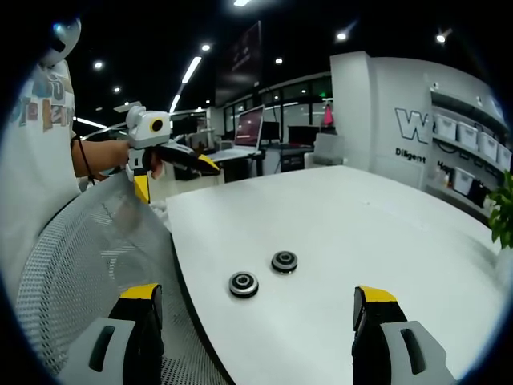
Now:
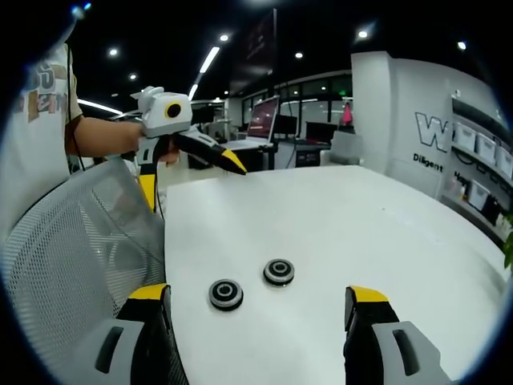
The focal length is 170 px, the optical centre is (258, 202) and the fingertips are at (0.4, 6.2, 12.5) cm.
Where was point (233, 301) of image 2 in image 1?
[251, 289]
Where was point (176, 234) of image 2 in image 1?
[185, 239]
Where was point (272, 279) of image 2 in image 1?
[280, 267]
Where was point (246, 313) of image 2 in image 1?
[262, 300]
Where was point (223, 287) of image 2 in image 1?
[241, 278]
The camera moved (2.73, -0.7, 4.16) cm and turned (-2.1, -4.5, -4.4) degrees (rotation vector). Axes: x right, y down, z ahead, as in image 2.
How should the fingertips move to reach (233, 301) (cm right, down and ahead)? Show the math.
Same point in image 1: (251, 289)
Lens distortion: too large to triangulate
Estimated depth ≈ 17.2 cm
Right of the camera ≈ -2.9 cm
Down from the camera ≈ 11.5 cm
From the fingertips = (right, down, depth) - fingertips = (-2.9, 11.5, 17.2) - (0.4, 6.2, 12.5) = (-3.3, 5.3, 4.7) cm
Between the fingers? no
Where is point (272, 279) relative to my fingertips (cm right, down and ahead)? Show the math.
Same point in image 1: (280, 267)
Lens distortion: too large to triangulate
Estimated depth ≈ 20.9 cm
Right of the camera ≈ 1.8 cm
Down from the camera ≈ 10.2 cm
From the fingertips = (right, down, depth) - fingertips = (1.8, 10.2, 20.9) - (0.4, 6.2, 12.5) = (1.4, 4.0, 8.4) cm
Between the fingers? no
